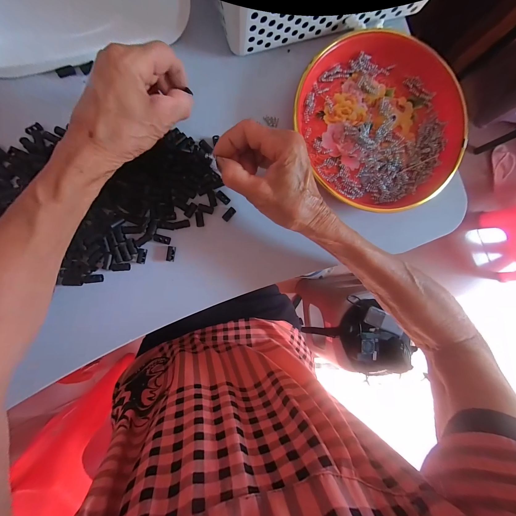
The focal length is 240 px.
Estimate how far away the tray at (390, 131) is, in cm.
30.5
